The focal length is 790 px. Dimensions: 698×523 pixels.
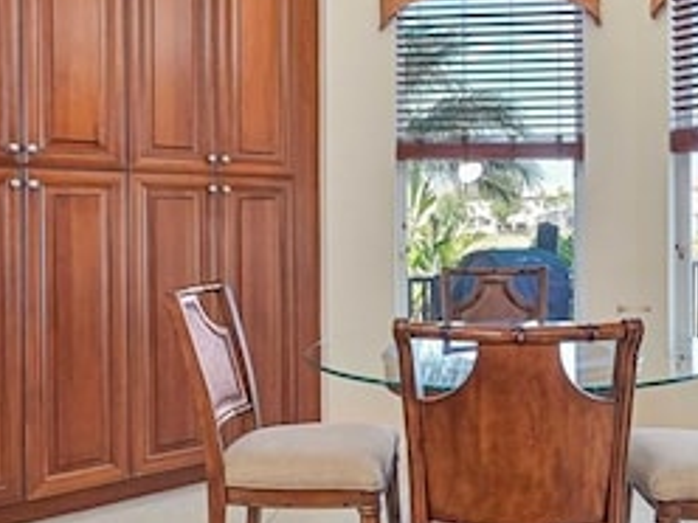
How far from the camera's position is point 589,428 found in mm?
1403

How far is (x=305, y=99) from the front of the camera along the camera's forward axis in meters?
3.50

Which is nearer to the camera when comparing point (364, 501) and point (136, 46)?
point (364, 501)

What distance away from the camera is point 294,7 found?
3.46 metres

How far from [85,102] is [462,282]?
1.56m

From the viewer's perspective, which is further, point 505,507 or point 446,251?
point 446,251

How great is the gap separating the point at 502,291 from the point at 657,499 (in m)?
1.09

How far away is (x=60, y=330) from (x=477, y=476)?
2.01 meters

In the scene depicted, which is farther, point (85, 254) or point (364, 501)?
point (85, 254)

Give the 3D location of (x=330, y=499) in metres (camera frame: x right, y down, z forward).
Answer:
(-0.04, 0.61, 2.07)

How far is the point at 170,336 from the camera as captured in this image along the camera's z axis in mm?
3214

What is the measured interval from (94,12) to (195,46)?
0.40m

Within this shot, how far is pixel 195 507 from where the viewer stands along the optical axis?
10.3 ft

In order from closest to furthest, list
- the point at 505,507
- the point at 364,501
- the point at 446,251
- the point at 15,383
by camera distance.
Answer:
the point at 505,507, the point at 364,501, the point at 15,383, the point at 446,251

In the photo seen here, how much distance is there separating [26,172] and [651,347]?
93.3 inches

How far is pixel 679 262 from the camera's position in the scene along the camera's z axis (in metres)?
3.16

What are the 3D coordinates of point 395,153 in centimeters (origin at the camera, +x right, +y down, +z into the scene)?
(22, -49, 347)

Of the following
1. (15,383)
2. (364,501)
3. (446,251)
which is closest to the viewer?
(364,501)

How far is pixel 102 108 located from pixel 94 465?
1337 millimetres

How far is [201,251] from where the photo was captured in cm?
328

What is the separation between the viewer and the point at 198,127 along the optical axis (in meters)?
3.27

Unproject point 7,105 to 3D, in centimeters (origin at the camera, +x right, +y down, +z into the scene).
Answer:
(-118, -55, 288)

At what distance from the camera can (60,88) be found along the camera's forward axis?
2977 millimetres
